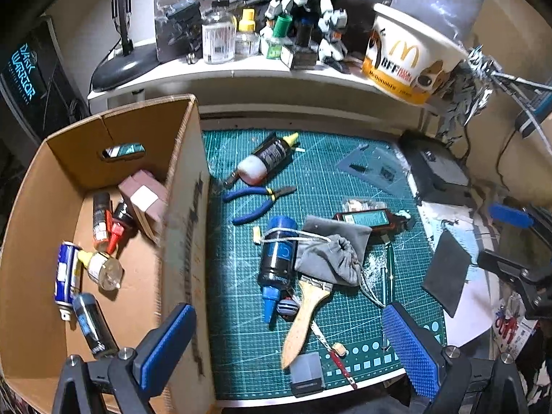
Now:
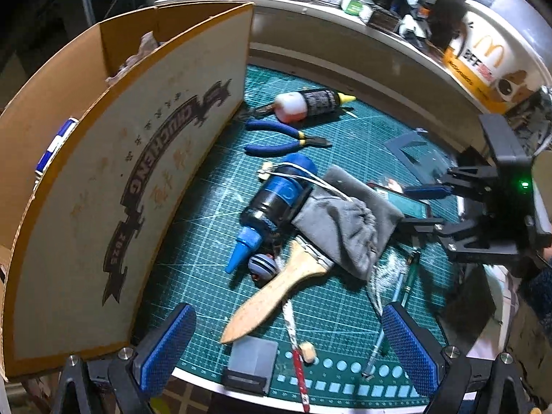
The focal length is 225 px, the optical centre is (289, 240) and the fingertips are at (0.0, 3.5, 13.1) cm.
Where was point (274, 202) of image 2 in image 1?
[278, 263]
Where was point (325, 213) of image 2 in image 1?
[315, 255]
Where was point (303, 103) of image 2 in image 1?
[262, 164]
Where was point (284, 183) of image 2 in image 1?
[279, 246]
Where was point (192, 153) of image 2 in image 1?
[200, 246]
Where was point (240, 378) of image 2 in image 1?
[304, 385]
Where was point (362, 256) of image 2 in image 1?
[350, 273]
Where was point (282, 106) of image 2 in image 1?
[246, 173]
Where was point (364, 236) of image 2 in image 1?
[347, 260]
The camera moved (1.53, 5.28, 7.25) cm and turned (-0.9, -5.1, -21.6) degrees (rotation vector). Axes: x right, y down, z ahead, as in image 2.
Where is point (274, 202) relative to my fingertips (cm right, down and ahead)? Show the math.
Match in image 1: (278, 263)
Lens distortion: small
Without the rotation = (278, 263) rotated by (0.9, 5.1, 21.6) degrees = (291, 258)
Disparity in y = 258 - 202 = 56 px
Pixels from centre = 258 - 240 = 18 px
Depth = (focal length × move down - pixels from centre × move ahead) / disparity = (225 × 5.28 - 18 × 7.25) / 56 = (1188 - 130.5) / 56 = 1057.5 / 56 = 18.9 cm
Right of the camera = (x - centre x) × depth / focal length = (274 - 289) × 18.9 / 225 = -1.3 cm
Down from the camera = (y - centre y) × depth / focal length = (202 - 240) × 18.9 / 225 = -3.2 cm
Offset = (right, down, depth) - fingertips = (-1.3, -3.2, 18.9) - (0.0, 3.5, 13.1) = (-1.3, -6.7, 5.8) cm
Between the fingers? no
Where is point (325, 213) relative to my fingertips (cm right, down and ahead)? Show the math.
Match in image 1: (315, 255)
Lens distortion: small
Without the rotation = (315, 255) rotated by (0.9, 5.1, 21.6) degrees = (328, 264)
Disparity in y = 264 - 213 = 51 px
Pixels from centre = 264 - 240 = 24 px
Depth = (focal length × move down - pixels from centre × move ahead) / disparity = (225 × 5.28 - 24 × 7.25) / 51 = (1188 - 174) / 51 = 1014 / 51 = 19.9 cm
Right of the camera = (x - centre x) × depth / focal length = (325 - 289) × 19.9 / 225 = 3.2 cm
Down from the camera = (y - centre y) × depth / focal length = (213 - 240) × 19.9 / 225 = -2.4 cm
Offset = (right, down, depth) - fingertips = (3.2, -2.4, 19.9) - (0.0, 3.5, 13.1) = (3.2, -5.9, 6.8) cm
Between the fingers? no
